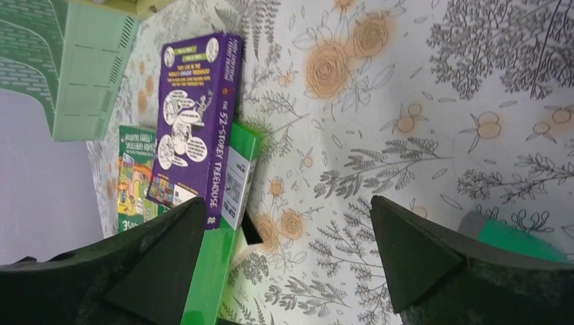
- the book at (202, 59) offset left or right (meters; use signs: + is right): -0.09
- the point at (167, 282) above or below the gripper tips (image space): below
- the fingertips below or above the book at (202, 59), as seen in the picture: below
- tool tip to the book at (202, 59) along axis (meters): 0.20
